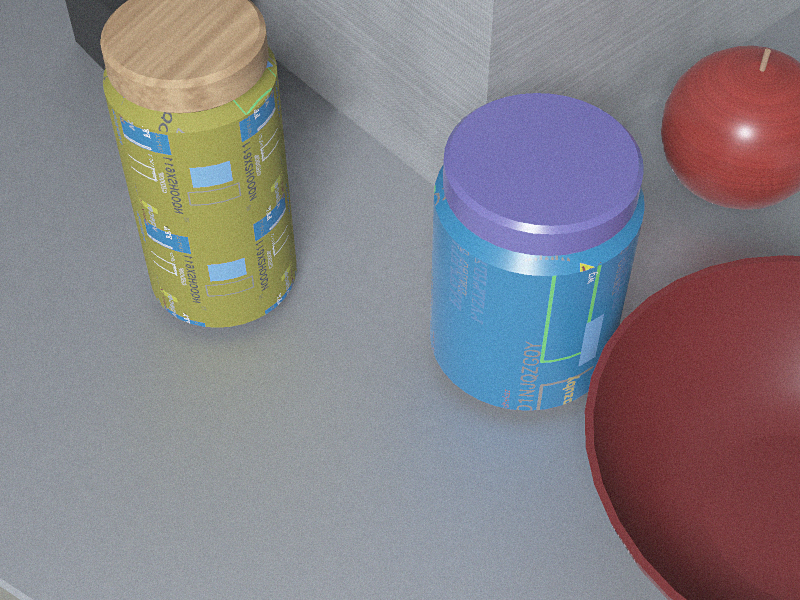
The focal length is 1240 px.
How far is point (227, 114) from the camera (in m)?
0.434
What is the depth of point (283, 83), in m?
0.622
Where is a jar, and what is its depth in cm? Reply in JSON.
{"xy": [532, 247], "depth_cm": 42.0}
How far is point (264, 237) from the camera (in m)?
0.488
